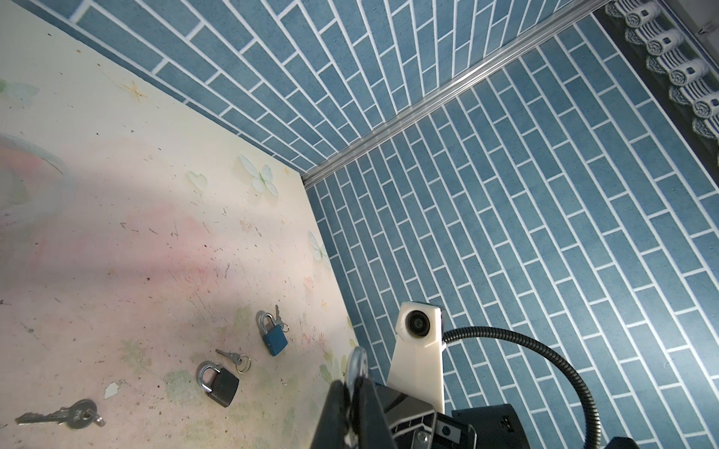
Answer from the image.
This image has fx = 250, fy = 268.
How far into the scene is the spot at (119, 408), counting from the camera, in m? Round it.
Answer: 0.22 meters
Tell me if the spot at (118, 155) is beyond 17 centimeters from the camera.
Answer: Yes
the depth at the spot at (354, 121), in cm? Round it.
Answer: 69 centimeters
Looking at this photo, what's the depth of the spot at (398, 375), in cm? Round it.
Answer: 20 centimeters
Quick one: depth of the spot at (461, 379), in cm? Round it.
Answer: 67 centimeters
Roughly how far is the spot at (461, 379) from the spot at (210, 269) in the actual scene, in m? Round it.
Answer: 0.66 meters
